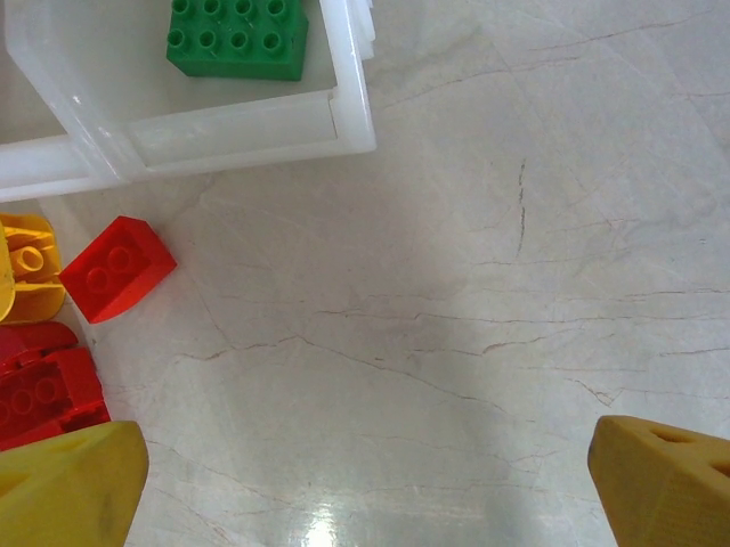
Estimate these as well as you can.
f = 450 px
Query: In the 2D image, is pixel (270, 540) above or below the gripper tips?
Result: below
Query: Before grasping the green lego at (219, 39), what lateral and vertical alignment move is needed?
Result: 6.9cm left; 8.0cm up
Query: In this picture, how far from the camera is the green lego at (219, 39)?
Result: 21.2cm
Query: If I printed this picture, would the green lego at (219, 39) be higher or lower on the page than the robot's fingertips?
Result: higher
